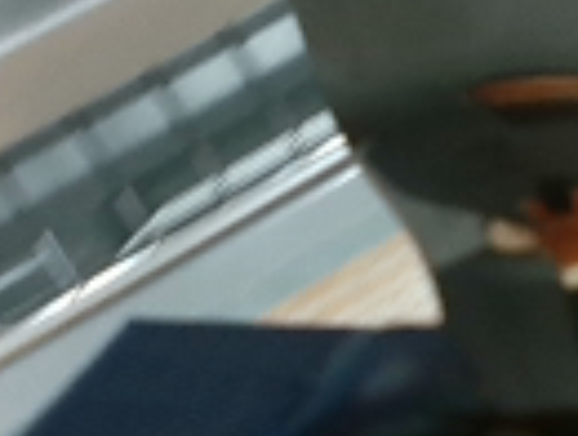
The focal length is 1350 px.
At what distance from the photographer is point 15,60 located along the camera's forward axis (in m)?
0.172

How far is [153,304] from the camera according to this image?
341 mm

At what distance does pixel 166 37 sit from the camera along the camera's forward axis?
18.1cm

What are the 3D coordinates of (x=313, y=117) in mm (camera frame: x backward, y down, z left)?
(-329, -24, -6)

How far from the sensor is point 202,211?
32.9cm

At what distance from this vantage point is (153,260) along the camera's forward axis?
0.330 meters

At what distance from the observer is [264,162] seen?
330 mm

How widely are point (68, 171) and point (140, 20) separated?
0.151m

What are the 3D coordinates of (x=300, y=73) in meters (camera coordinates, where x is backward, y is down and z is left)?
(-0.326, -0.035, -0.003)

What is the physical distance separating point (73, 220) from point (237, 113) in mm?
45

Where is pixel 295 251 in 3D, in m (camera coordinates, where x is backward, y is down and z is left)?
(-0.345, 0.008, -0.002)

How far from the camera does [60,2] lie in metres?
0.170

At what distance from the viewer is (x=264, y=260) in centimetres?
34.4

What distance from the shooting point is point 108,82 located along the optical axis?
0.183 metres
